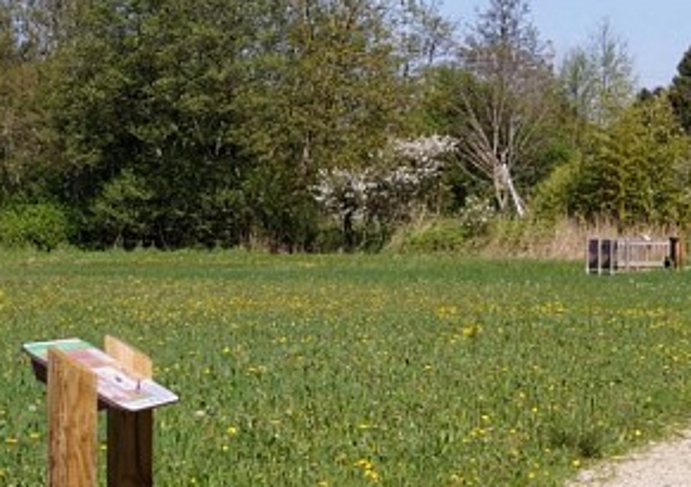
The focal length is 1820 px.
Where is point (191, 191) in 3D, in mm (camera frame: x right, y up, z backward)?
(-3002, 1015, -35496)

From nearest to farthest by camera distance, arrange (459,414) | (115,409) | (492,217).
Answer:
(115,409)
(459,414)
(492,217)

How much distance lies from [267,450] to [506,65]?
30140 millimetres

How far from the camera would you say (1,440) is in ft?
28.4

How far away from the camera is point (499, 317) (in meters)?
16.6

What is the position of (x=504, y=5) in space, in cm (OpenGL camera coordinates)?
(330, 493, -3776)

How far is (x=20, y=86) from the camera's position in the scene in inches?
1482

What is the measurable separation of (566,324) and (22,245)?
20.8 m

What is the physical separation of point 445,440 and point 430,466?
649 millimetres

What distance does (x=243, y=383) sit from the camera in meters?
11.0

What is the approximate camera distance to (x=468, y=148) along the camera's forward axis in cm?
3812

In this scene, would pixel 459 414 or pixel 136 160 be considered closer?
pixel 459 414

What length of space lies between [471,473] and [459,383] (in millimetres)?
2909

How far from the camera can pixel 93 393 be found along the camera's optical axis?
476 centimetres

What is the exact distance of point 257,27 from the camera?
117 feet

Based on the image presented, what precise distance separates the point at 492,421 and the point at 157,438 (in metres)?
1.89

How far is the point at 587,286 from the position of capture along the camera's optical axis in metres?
22.2

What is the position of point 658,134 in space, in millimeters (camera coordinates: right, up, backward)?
(5678, 1980, -32851)

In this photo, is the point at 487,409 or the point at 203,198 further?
the point at 203,198

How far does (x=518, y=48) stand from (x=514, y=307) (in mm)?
20762

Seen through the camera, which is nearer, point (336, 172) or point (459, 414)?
point (459, 414)

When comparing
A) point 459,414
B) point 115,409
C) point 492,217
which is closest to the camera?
point 115,409

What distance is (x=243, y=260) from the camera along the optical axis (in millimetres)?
31229
